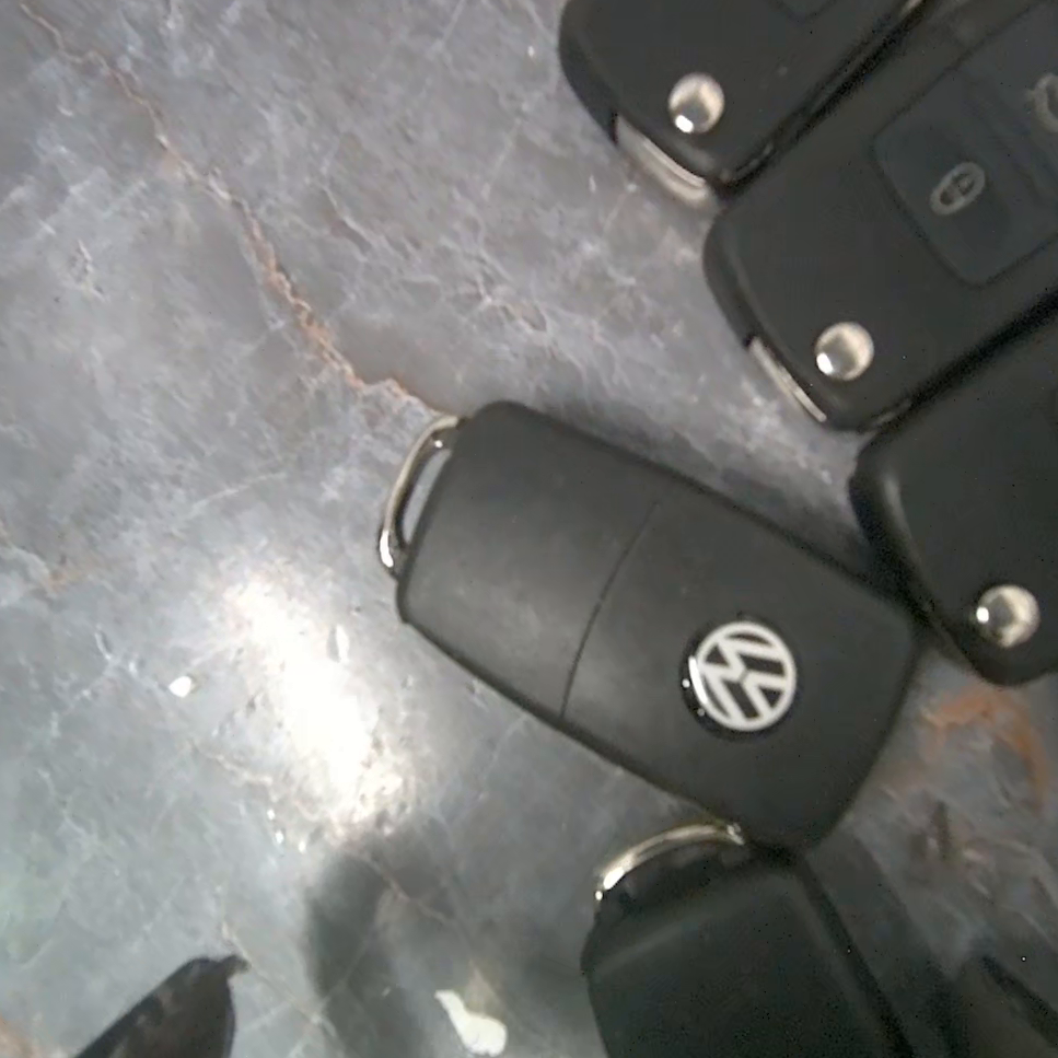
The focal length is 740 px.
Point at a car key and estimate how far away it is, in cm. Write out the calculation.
Pixel: (652, 636)
Edges: (570, 738), (712, 491)
Size in the image = √((712 - 570)² + (738 - 491)²) = 285 px
True size ≈ 3.2 cm
Distance = focal length × true size / size in the image = 740 × 3.2 / 285 = 8.3 cm
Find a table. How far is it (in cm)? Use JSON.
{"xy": [15, 419], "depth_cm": 11.9}
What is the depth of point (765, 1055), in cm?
8.5
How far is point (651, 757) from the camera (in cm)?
8.7
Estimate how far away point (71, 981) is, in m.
0.115
